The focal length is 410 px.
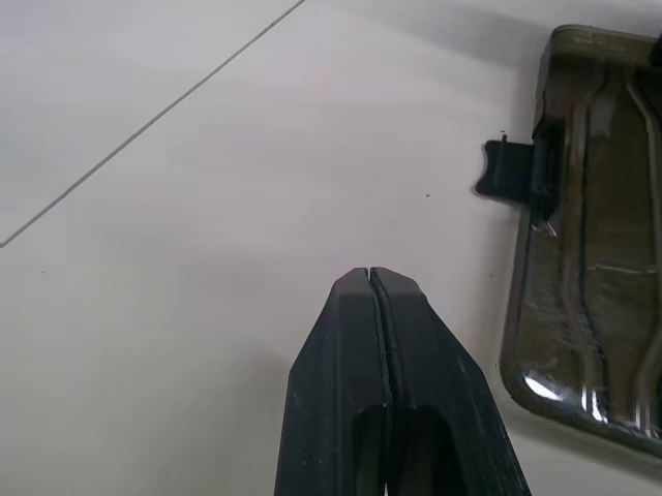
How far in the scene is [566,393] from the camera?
0.126 metres

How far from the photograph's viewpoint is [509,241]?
16.3cm

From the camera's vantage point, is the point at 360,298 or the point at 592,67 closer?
the point at 360,298

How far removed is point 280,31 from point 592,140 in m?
0.189

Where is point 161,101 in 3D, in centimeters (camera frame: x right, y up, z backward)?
(-9.3, 8.2, -22.4)

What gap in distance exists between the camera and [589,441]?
0.402 feet

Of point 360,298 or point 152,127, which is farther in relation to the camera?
point 152,127

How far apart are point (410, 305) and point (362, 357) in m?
0.015

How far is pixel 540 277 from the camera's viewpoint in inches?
5.69

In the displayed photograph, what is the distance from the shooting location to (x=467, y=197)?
0.582 feet

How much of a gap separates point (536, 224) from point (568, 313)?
0.037 meters

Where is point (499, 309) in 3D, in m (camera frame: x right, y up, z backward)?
(0.060, -0.022, -0.147)

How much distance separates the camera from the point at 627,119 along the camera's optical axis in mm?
184

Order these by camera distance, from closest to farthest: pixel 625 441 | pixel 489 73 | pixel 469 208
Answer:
pixel 625 441 < pixel 469 208 < pixel 489 73

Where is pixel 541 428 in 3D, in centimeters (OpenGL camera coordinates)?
(6.5, -5.6, -12.5)

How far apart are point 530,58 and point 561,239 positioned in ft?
0.446

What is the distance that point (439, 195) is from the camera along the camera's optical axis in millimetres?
178

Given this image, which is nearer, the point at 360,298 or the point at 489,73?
the point at 360,298

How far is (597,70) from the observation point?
0.661 ft

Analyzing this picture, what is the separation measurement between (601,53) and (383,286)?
21.0 centimetres

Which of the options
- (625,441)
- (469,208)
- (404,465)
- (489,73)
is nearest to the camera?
(404,465)

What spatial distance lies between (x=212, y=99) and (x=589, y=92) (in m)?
0.191

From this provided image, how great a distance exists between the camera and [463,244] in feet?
0.536
